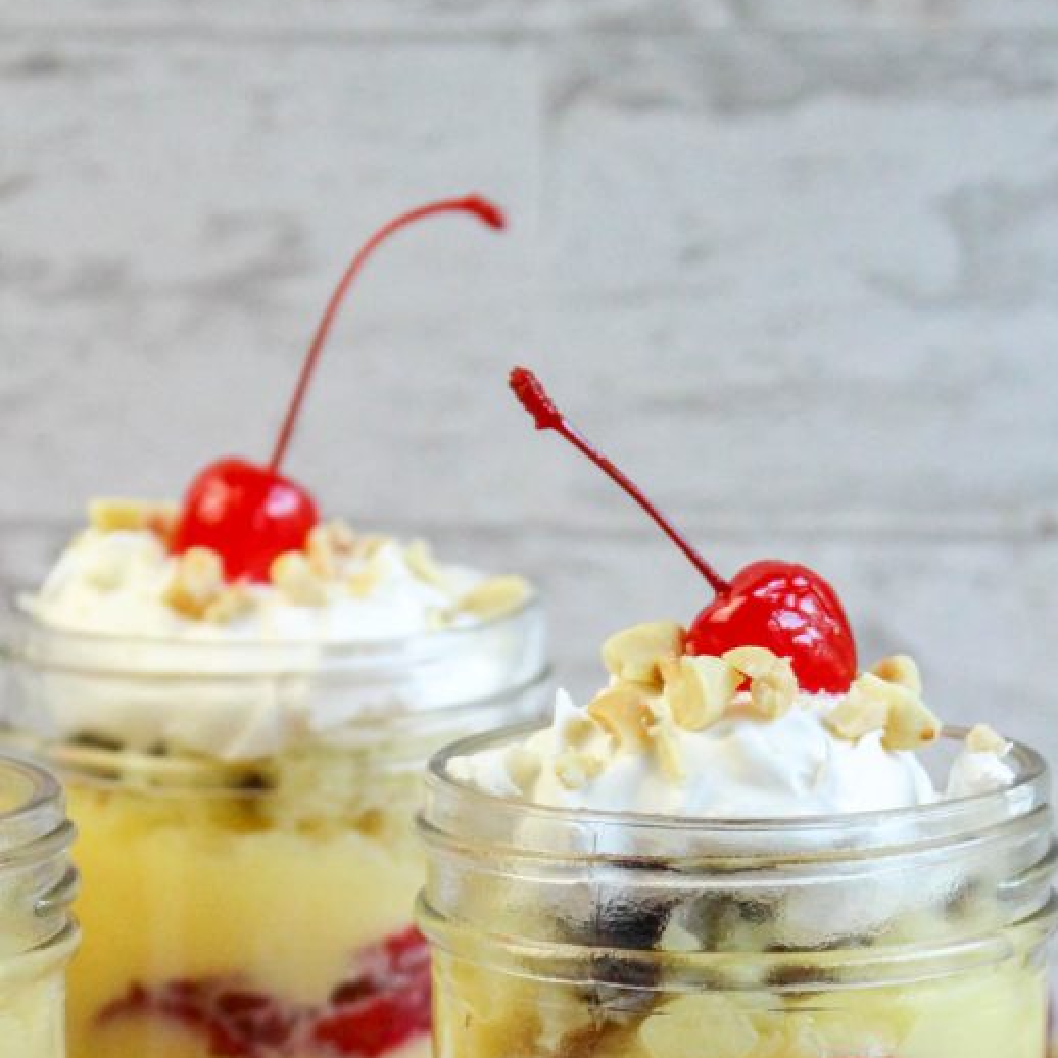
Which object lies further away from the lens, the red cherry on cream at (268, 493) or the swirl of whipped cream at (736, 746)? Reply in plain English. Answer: The farther one is the red cherry on cream.
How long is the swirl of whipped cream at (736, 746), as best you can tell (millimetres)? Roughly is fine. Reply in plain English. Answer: I'd say 68 millimeters.
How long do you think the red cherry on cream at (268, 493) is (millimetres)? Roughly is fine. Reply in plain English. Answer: It's about 64 millimeters long.
